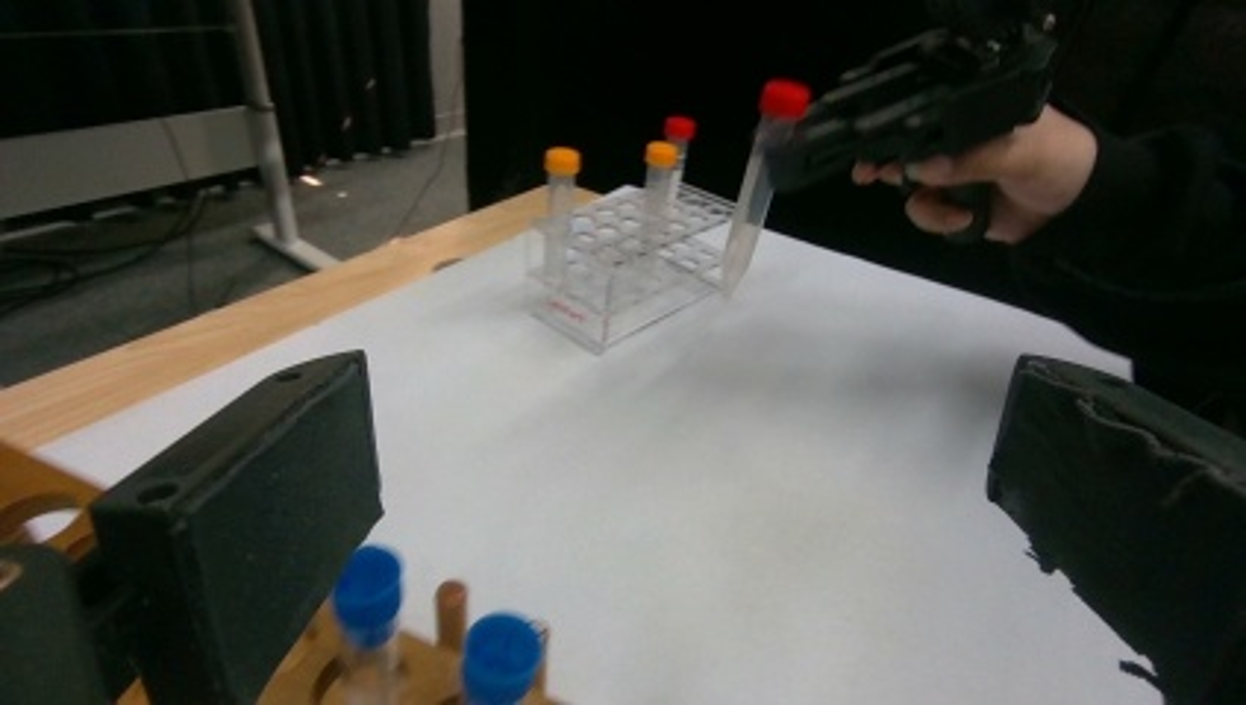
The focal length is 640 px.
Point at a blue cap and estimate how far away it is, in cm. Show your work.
Pixel: (503, 650)
Edges: (462, 659), (539, 659)
Size in pixels = 539 - 462 = 77 px
Physical size ≈ 1.6 cm
Distance = focal length * physical size / size in pixels = 640 * 1.6 / 77 = 13.3 cm
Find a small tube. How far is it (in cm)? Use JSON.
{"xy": [786, 95], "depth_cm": 29.9}
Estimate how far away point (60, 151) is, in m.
1.348
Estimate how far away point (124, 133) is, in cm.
142.6
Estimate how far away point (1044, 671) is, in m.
0.275
